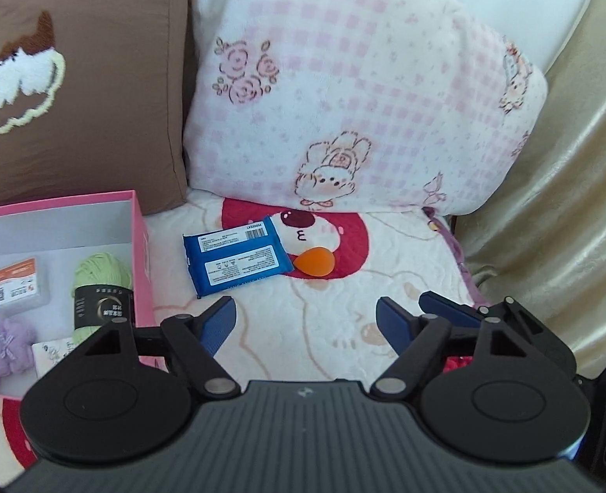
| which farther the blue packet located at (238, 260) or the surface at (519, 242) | The surface at (519, 242). |
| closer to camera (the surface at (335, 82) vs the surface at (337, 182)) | The surface at (335, 82). |
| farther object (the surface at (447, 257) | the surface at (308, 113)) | The surface at (447, 257). |
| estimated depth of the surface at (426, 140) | 0.398 meters. |
